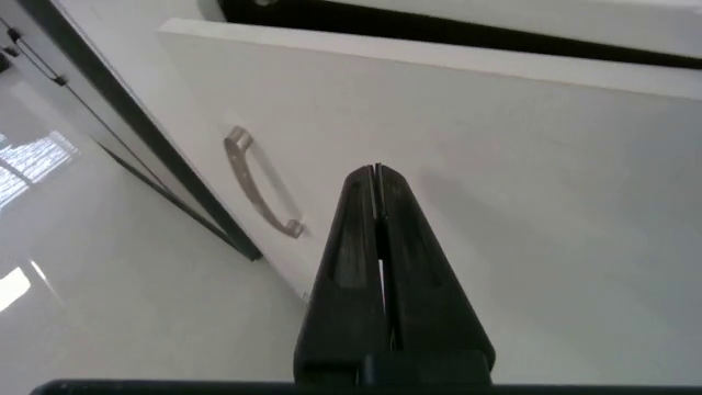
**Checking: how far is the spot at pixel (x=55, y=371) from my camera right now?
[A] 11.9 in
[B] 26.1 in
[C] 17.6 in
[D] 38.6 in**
D

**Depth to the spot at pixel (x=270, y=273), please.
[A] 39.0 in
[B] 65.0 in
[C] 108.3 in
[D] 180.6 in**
A

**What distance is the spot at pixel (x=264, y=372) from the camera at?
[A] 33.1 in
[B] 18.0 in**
A

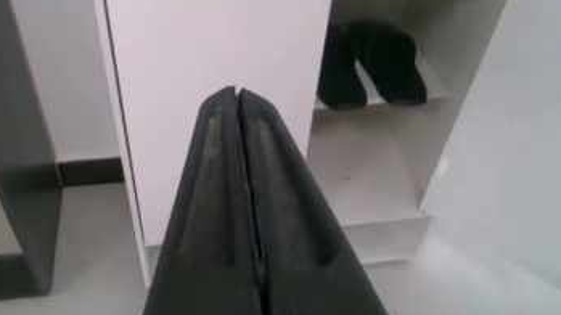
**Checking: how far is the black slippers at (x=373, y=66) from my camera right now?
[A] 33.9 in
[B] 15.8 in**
A

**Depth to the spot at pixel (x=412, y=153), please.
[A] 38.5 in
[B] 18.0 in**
A

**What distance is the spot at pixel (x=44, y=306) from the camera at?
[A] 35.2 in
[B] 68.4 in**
A

